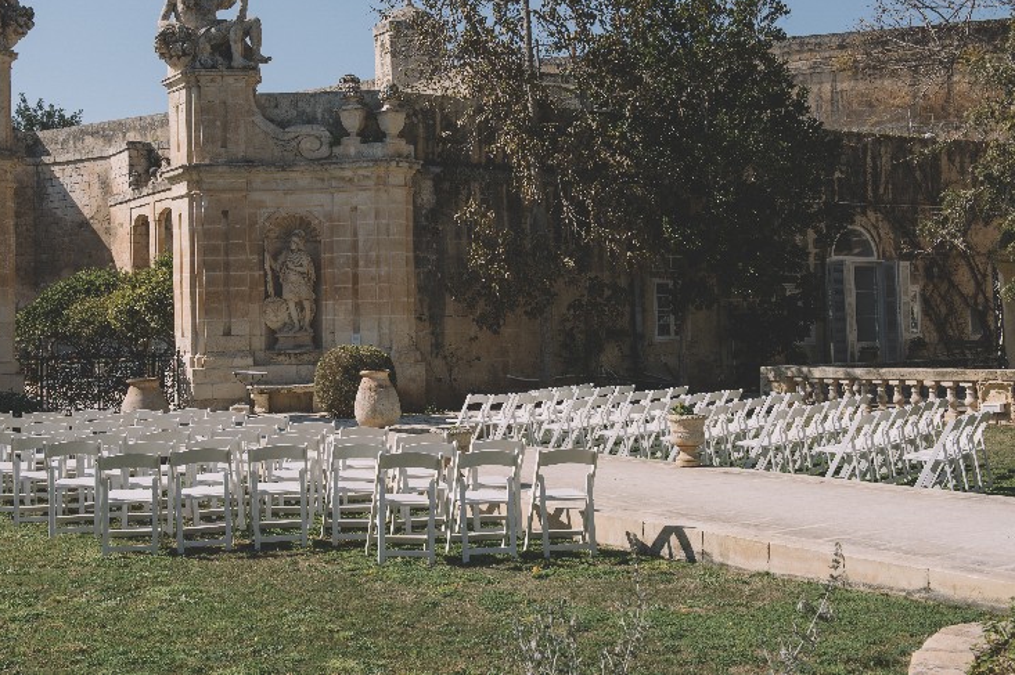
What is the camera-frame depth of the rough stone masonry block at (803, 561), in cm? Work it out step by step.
Opposite edges: (768, 558), (830, 564)
Real size across the view ≈ 35.6 cm
Apparent size = √((830 - 768)² + (564 - 558)²) = 62 px
Focal length ≈ 1270 px
Depth = focal length · real size / apparent size = 1270 · 35.6 / 62 = 729.2 cm
